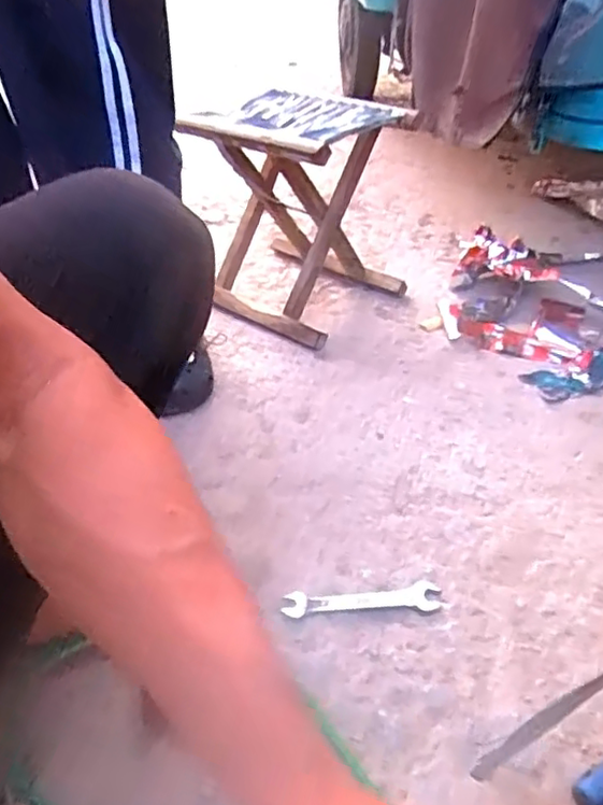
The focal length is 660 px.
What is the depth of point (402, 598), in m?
0.651
